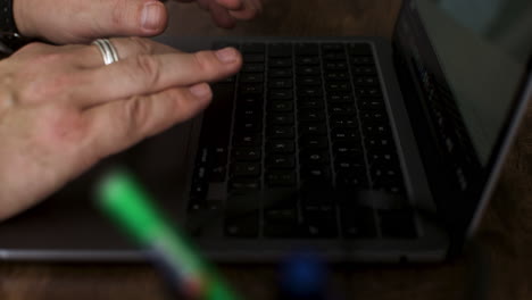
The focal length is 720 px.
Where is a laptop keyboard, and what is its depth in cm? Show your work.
Pixel: (299, 148)
Opposite edges: (199, 143), (397, 157)
Span in pixels = sqrt((397 - 199)^2 + (157 - 143)^2) = 198 px
True span: about 10.1 cm
Distance = focal length * true span / span in pixels = 720 * 10.1 / 198 = 36.7 cm
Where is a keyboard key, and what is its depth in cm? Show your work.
Pixel: (242, 216)
Opposite edges: (239, 238), (246, 193)
Span in pixels = sqrt((246 - 239)^2 + (238 - 193)^2) = 46 px
True span: about 2.1 cm
Distance = focal length * true span / span in pixels = 720 * 2.1 / 46 = 32.9 cm
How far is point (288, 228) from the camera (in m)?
0.32
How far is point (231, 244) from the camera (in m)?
0.32
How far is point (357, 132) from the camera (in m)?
0.38
